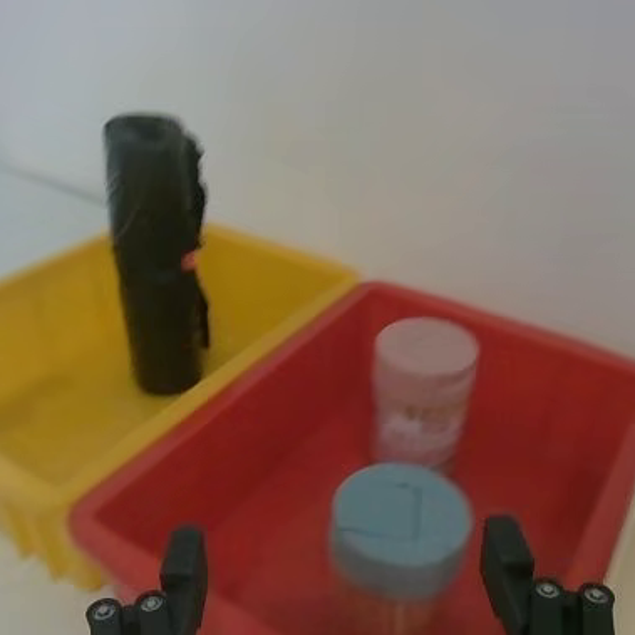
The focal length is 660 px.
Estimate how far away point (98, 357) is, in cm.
45.5
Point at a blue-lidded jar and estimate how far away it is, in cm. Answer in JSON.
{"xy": [402, 531], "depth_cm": 23.0}
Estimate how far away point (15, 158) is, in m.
0.734
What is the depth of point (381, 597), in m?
0.231
